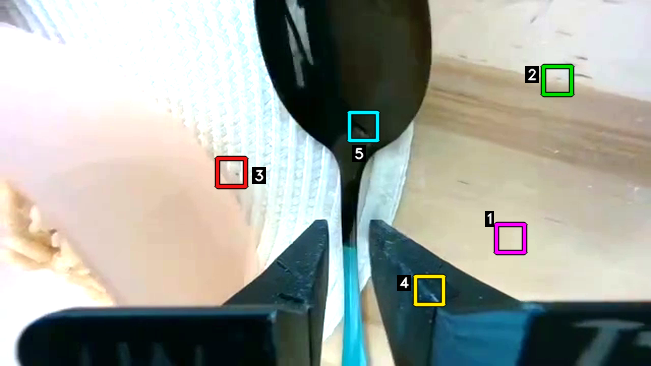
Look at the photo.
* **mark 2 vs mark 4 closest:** Mark 4.
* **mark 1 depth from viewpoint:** 10.6 centimeters.
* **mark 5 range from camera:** 10.5 centimeters.
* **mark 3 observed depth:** 13.0 centimeters.
